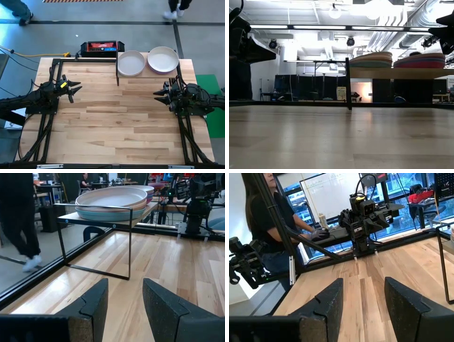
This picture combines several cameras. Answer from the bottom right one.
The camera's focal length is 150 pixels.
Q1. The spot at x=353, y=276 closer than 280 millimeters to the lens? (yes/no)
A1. no

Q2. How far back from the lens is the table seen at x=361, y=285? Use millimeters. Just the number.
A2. 527

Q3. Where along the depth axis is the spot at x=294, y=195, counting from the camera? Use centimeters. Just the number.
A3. 340.9

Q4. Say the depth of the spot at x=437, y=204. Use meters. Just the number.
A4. 2.142

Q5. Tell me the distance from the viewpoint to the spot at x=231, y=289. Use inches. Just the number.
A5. 102.2

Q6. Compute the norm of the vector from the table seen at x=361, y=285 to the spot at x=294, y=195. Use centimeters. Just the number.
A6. 341.9

